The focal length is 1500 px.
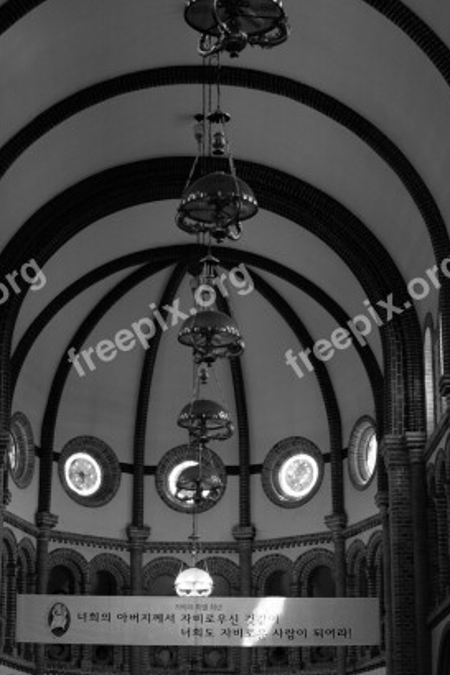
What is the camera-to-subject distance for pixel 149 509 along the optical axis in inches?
1888

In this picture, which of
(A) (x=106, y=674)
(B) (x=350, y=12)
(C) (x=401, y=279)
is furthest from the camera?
(A) (x=106, y=674)

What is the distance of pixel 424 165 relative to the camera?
33.1 metres

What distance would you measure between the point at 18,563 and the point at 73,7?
1901 cm

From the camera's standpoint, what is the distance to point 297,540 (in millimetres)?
46501

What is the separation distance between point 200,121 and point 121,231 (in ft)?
21.8

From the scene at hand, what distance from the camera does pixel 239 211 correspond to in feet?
72.5

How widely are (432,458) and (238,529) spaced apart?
12.8m

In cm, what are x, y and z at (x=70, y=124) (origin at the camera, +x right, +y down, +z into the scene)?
(-362, -498, 3514)

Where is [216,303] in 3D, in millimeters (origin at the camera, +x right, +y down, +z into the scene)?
(-260, -1064, 47389)

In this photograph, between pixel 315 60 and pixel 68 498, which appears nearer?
pixel 315 60

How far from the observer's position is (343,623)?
3634 centimetres

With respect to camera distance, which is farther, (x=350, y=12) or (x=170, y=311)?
(x=170, y=311)

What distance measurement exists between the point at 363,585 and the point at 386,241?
11.6 meters

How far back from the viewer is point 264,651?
45679 mm

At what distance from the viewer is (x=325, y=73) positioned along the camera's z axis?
109ft

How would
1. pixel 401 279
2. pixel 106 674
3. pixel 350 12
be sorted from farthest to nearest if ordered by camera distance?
pixel 106 674
pixel 401 279
pixel 350 12

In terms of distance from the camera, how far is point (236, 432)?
48548mm

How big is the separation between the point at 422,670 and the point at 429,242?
1000 cm

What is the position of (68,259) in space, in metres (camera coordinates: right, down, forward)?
(-4.35, -2.18, 41.74)

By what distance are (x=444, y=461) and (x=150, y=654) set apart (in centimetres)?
1515

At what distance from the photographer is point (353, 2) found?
3020 cm

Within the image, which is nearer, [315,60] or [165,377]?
[315,60]
